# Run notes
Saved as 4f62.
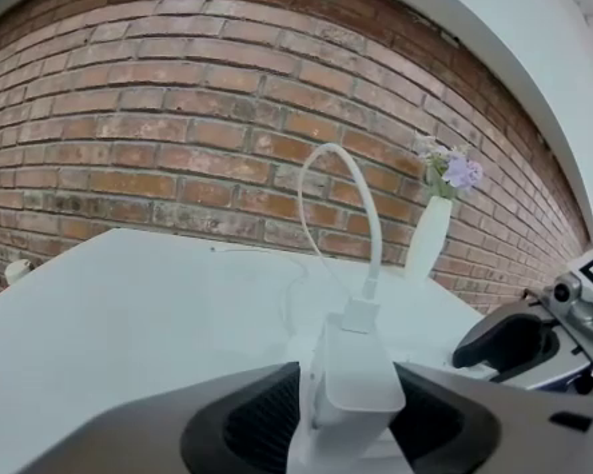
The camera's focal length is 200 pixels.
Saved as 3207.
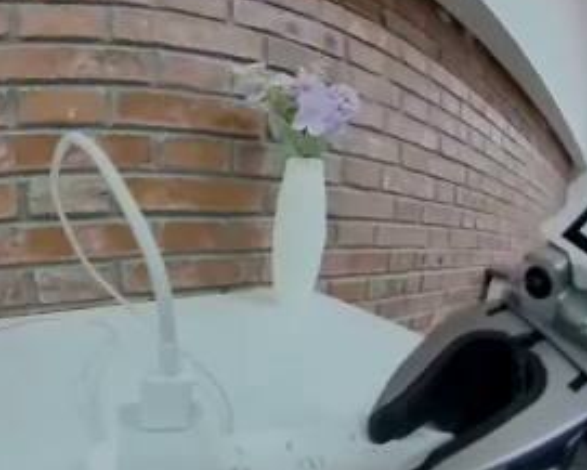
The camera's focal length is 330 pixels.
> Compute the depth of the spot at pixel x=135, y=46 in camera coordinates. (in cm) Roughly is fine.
40cm.
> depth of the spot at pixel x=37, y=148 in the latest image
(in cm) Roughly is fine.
33cm.
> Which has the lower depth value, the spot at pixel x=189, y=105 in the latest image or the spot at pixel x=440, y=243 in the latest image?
The spot at pixel x=189, y=105 in the latest image.
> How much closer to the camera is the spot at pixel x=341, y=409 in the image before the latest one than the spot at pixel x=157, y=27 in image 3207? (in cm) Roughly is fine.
36cm.
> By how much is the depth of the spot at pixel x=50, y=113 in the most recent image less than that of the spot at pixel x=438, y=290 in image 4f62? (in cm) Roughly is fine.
7cm.
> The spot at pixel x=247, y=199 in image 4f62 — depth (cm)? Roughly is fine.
44cm.
